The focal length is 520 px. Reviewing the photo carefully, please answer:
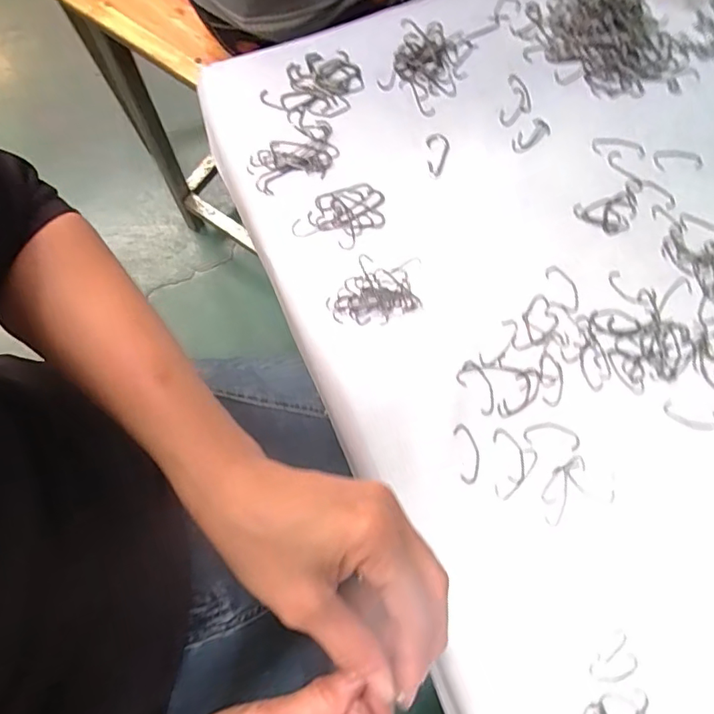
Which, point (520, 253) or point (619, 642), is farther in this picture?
point (520, 253)

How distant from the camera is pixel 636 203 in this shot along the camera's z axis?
0.406 metres

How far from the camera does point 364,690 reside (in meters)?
0.242

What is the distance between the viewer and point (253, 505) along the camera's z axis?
22.1cm

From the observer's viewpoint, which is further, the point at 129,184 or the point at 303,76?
the point at 129,184

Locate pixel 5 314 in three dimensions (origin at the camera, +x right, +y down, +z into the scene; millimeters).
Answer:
(-187, -23, 274)

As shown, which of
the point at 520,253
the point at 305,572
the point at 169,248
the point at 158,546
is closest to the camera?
the point at 305,572

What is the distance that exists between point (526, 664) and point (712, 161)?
1.332 feet

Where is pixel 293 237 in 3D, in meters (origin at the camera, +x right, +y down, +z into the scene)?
(-0.048, -0.091, 0.390)

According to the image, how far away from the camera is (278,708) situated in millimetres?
237

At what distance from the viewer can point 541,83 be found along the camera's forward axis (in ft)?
1.418

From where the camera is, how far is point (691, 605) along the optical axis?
337 mm

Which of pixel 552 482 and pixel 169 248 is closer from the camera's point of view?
pixel 552 482

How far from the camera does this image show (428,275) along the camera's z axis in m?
0.384

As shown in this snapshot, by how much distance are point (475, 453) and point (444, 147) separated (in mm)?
240

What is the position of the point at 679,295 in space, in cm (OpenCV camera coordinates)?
(24.4, -4.6, 38.9)

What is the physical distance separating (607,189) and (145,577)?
1.424 feet

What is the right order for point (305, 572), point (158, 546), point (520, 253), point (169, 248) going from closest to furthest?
point (305, 572) < point (158, 546) < point (520, 253) < point (169, 248)

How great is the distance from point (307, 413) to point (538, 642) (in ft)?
0.782

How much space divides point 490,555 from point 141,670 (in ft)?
0.739

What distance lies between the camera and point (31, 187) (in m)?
0.272

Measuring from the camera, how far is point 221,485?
0.228 meters

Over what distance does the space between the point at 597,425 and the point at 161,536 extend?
302 millimetres
